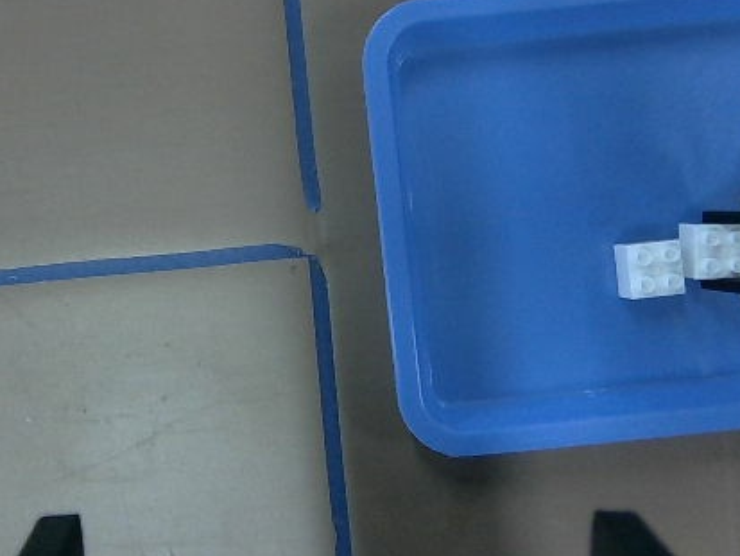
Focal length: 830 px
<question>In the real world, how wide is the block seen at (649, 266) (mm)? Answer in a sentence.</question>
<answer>Measured across, the block seen at (649, 266) comes to 37 mm.</answer>
